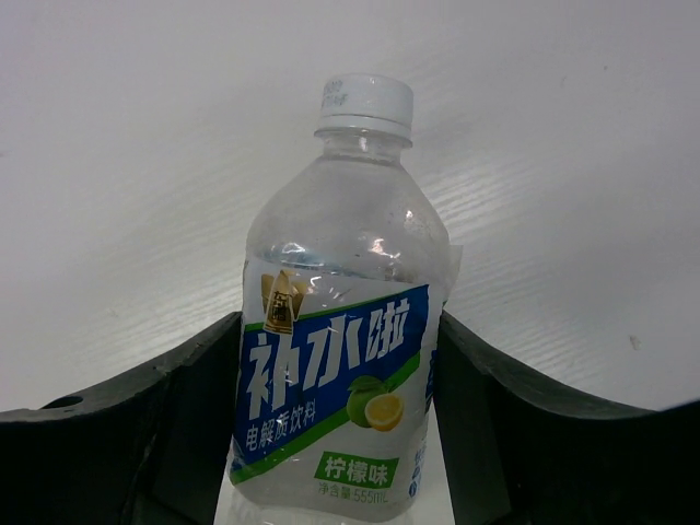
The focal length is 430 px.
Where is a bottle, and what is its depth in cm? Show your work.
Position in the image: (348, 273)
Endpoints: (244, 280), (440, 307)
Size in pixels = sqrt((440 - 244)^2 + (307 - 280)^2) = 198 px
Actual size: about 5.7 cm
Depth = focal length * actual size / size in pixels = 430 * 5.7 / 198 = 12.4 cm
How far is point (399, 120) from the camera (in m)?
0.131
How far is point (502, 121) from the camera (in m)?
0.201
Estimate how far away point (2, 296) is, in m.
0.224
